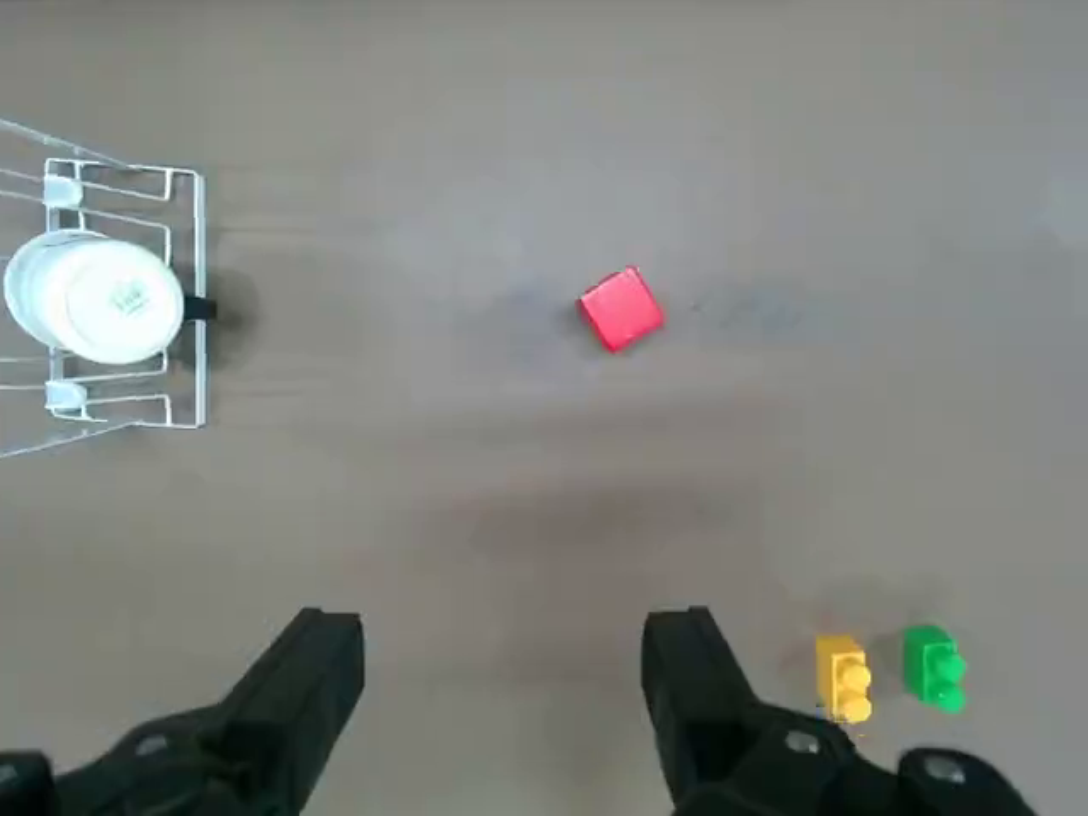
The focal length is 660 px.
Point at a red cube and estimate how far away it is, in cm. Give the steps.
Location: (621, 310)
Edge pixels: (602, 278), (638, 339)
Span in the image = √((638 − 602)² + (339 − 278)²) = 71 px
Real span ≈ 5.2 cm
Distance = focal length × real span ÷ span in the image = 660 × 5.2 ÷ 71 = 48.3 cm
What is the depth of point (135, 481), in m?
0.614
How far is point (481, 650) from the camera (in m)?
0.641
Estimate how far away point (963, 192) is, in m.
0.580
